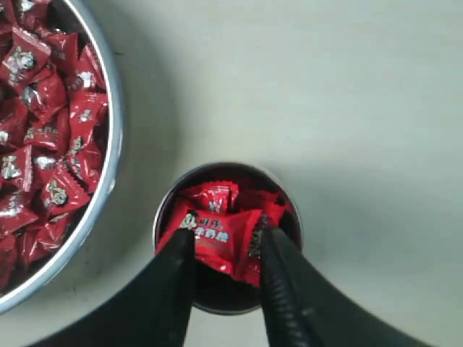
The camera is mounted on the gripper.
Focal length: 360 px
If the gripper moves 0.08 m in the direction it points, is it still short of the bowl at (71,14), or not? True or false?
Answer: true
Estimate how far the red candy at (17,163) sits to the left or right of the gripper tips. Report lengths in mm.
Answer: left by 129
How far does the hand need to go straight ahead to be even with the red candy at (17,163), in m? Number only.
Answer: 0.106
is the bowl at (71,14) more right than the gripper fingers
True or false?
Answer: false
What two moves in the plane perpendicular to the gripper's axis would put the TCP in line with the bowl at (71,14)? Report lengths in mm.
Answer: left by 92, then up by 77
